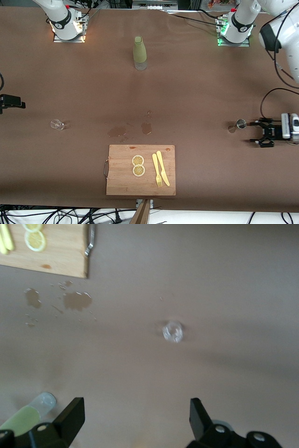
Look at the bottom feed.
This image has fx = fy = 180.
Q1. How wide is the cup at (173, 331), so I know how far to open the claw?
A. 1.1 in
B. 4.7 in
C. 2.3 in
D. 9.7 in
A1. C. 2.3 in

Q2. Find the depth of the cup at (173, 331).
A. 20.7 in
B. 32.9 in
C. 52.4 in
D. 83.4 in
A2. A. 20.7 in

